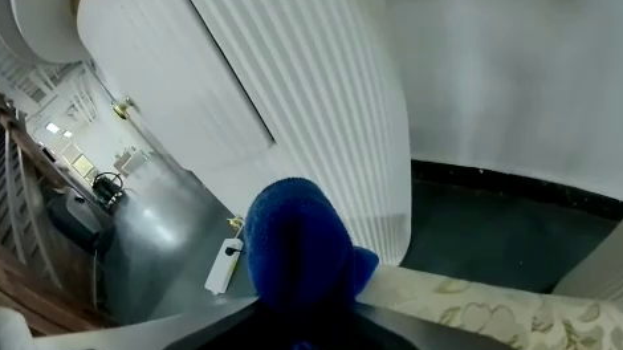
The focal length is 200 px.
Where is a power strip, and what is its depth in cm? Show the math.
Pixel: (220, 265)
Edge pixels: (212, 294), (235, 237)
Apparent size = √((235 - 212)² + (294 - 237)²) = 61 px
Real size ≈ 24.6 cm
Depth = focal length × real size / apparent size = 200 × 24.6 / 61 = 80.7 cm
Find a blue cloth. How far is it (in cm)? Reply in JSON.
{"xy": [297, 240], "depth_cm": 9.4}
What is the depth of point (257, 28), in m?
0.12
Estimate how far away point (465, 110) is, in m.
0.39
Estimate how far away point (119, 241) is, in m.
1.37
